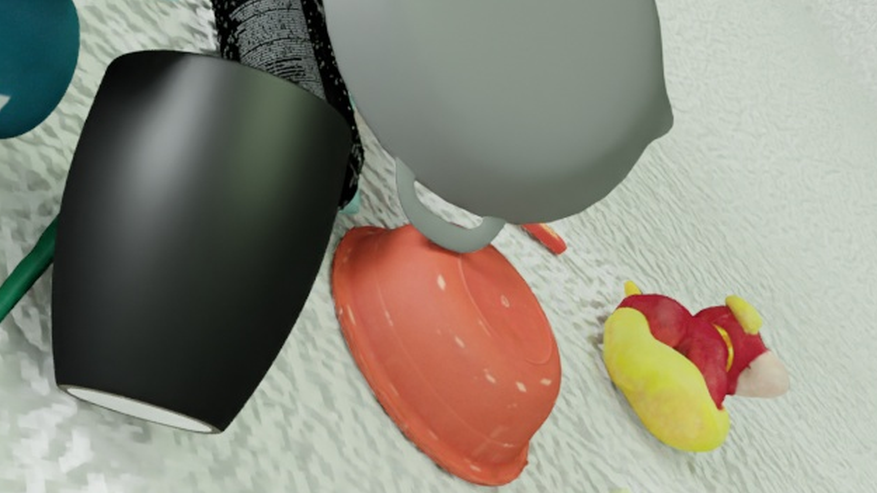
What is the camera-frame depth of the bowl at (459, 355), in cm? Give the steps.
Edge pixels: (362, 226), (511, 482)
True size across the line of sight ≈ 13.1 cm
Apparent size = √((511 − 362)² + (482 − 226)²) = 296 px
Focal length ≈ 1290 px
Depth = focal length × true size / apparent size = 1290 × 13.1 / 296 = 57.1 cm
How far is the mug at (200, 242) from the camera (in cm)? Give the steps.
Edge pixels: (241, 63), (125, 414)
True size across the line of sight ≈ 11.9 cm
Apparent size = √((241 − 125)² + (414 − 63)²) = 370 px
Depth = focal length × true size / apparent size = 1290 × 11.9 / 370 = 41.5 cm
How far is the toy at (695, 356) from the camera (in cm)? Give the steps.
Edge pixels: (606, 370), (786, 370)
True size across the line of sight ≈ 10.4 cm
Apparent size = 786 − 606 = 180 px
Depth = focal length × true size / apparent size = 1290 × 10.4 / 180 = 74.5 cm
